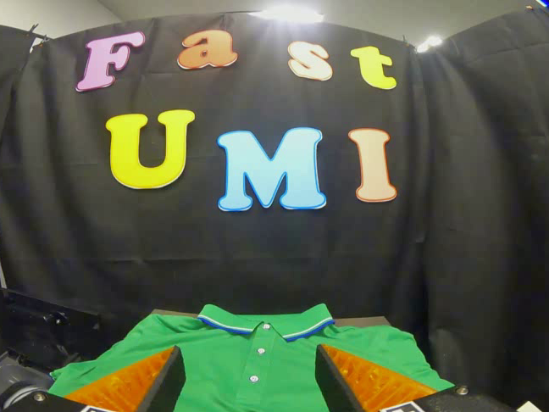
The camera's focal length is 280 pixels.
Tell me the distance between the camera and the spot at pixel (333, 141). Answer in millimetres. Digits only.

945

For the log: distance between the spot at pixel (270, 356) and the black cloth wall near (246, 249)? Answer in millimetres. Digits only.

638

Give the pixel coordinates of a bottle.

Not in this picture.

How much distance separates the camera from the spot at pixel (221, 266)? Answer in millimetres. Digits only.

892

